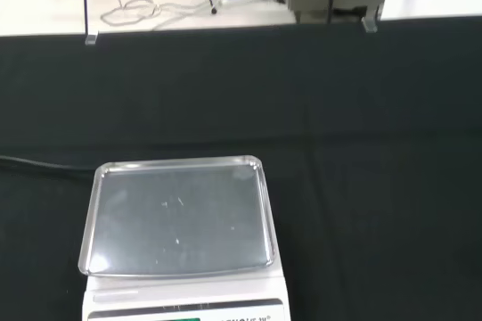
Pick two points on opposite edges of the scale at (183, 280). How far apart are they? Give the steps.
Real size ≈ 18.3 cm
Opposite edges: (87, 281), (281, 267)
Apparent size = √((281 - 87)² + (281 - 267)²) = 195 px
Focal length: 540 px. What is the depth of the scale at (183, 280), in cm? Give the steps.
Depth = focal length × real size / apparent size = 540 × 18.3 / 195 = 50.7 cm
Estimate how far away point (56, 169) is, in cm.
71.3
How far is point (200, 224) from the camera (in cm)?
54.2
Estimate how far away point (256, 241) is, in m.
0.52
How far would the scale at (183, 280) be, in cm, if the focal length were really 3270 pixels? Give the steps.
Depth = focal length × real size / apparent size = 3270 × 18.3 / 195 = 306.9 cm
